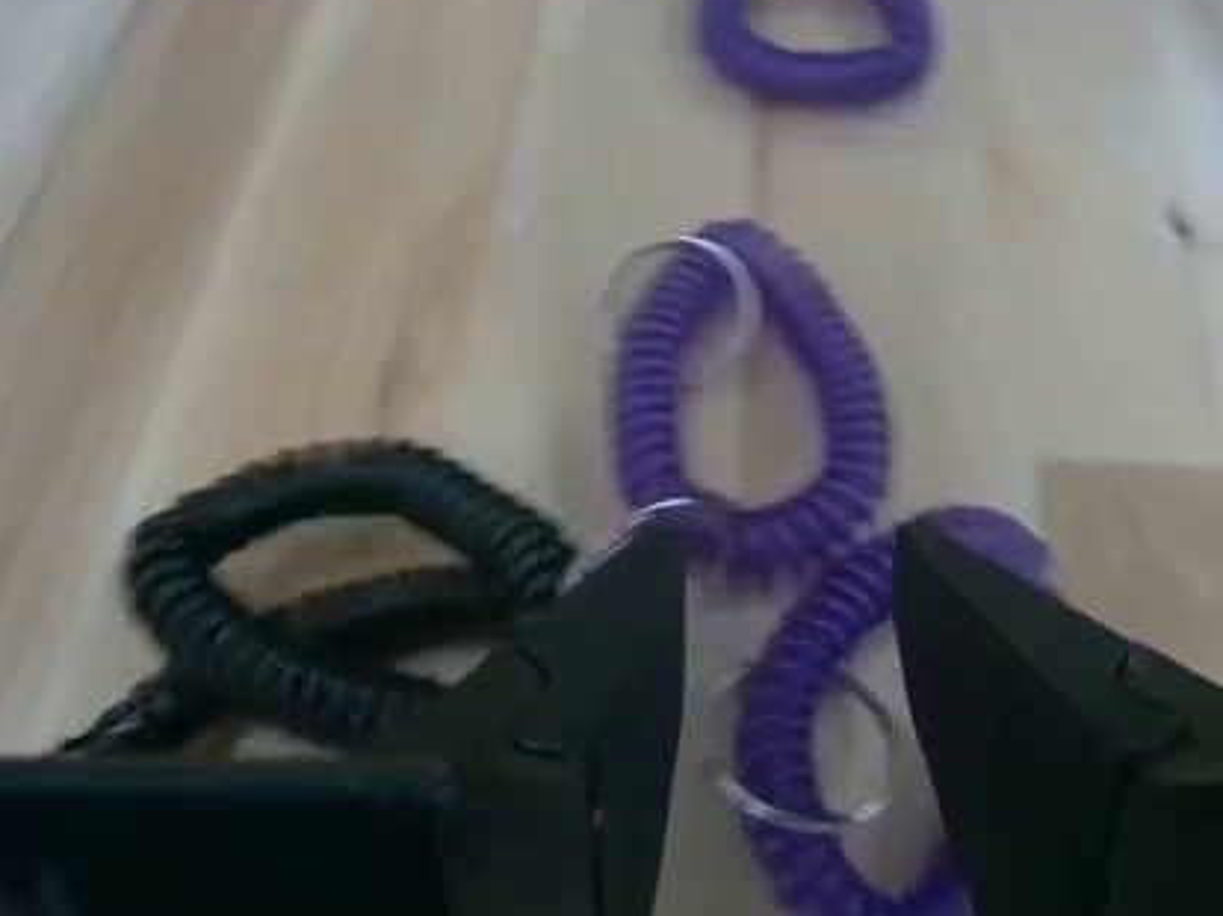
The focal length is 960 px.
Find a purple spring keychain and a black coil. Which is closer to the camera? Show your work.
Purple spring keychain: pixel (843, 81), depth ≈ 17.6 cm
Black coil: pixel (279, 666), depth ≈ 10.9 cm
Comparison: 10.9 < 17.6
Closer: black coil
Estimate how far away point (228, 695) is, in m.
0.110
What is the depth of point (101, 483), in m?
0.133
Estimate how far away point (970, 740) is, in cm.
8.3
